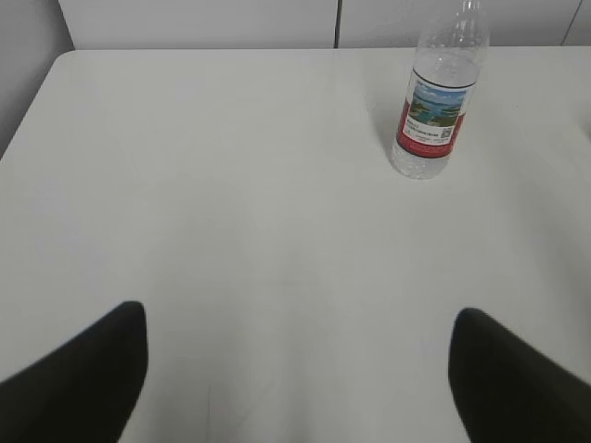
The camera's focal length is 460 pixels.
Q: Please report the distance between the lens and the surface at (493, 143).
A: 0.552 m
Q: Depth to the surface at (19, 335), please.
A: 0.376 m
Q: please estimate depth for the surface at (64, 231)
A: 0.448 m
